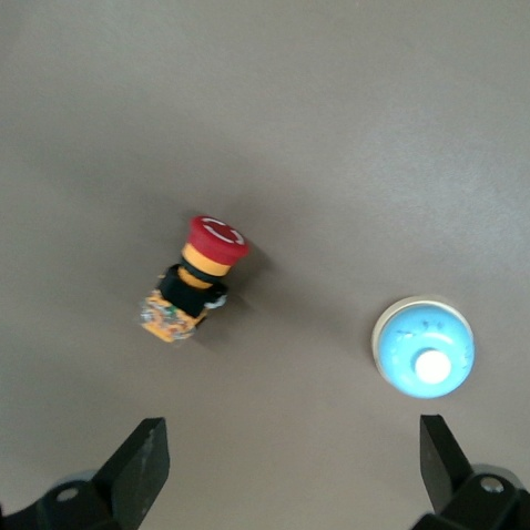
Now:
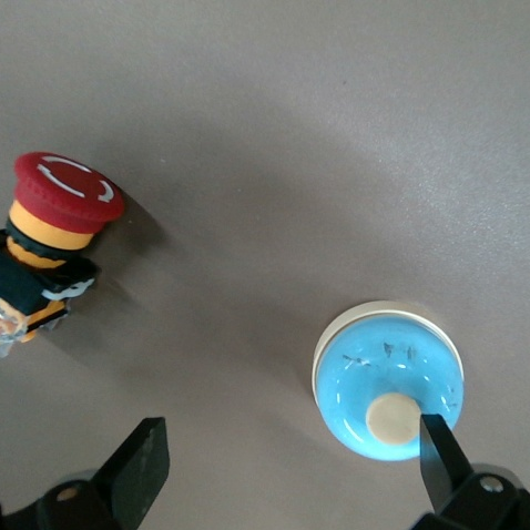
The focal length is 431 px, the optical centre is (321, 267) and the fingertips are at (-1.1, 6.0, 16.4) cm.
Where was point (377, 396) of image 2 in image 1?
[420, 354]
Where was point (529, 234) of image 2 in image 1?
[508, 246]
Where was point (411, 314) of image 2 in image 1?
[436, 302]
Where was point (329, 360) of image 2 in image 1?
[387, 336]
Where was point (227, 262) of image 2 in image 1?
[314, 279]
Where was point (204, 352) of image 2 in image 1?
[300, 341]
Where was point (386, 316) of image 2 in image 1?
[420, 305]
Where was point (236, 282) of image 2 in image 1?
[320, 291]
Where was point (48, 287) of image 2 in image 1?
[207, 300]
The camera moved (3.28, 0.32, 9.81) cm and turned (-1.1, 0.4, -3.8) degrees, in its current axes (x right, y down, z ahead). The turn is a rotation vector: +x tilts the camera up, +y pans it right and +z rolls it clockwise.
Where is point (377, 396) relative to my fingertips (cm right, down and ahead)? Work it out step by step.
In image 1: (420, 354)
Lens distortion: small
Without the rotation = (420, 354) rotated by (1.1, -0.4, 3.8) degrees = (411, 352)
Parallax in y = 352 − 396 = -44 px
Pixels from centre = 352 − 267 = 85 px
Depth = (focal length × move down − pixels from centre × move ahead) ÷ parallax = (431 × 0.32 − 85 × 9.81) ÷ (-44) = (137.92 − 833.85) ÷ (-44) = -695.93 ÷ (-44) = 15.8 cm
Right of the camera = (x − centre x) × depth ÷ focal length = (377 − 321) × 15.8 ÷ 431 = 2.1 cm
Down from the camera = (y − centre y) × depth ÷ focal length = (396 − 267) × 15.8 ÷ 431 = 4.7 cm
Offset = (right, down, depth) − fingertips = (2.1, 4.7, 15.8) − (-1.1, 6.0, 16.4) = (3.2, -1.3, -0.6) cm
Would the fingertips close on that exact spot? maybe
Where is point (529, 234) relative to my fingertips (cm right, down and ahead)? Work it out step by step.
In image 1: (508, 246)
Lens distortion: small
Without the rotation = (508, 246) rotated by (1.1, -0.4, 3.8) degrees = (506, 250)
Parallax in x = 506 − 529 = -23 px
Pixels from centre = 506 − 321 = 185 px
Depth = (focal length × move right − pixels from centre × move ahead) ÷ parallax = (431 × 3.28 − 185 × 9.81) ÷ (-23) = (1413.68 − 1814.85) ÷ (-23) = -401.17 ÷ (-23) = 17.4 cm
Right of the camera = (x − centre x) × depth ÷ focal length = (529 − 321) × 17.4 ÷ 431 = 8.4 cm
Down from the camera = (y − centre y) × depth ÷ focal length = (234 − 267) × 17.4 ÷ 431 = -1.3 cm
Offset = (right, down, depth) − fingertips = (8.4, -1.3, 17.4) − (-1.1, 6.0, 16.4) = (9.5, -7.3, 1.0) cm
Would the fingertips close on that exact spot? no
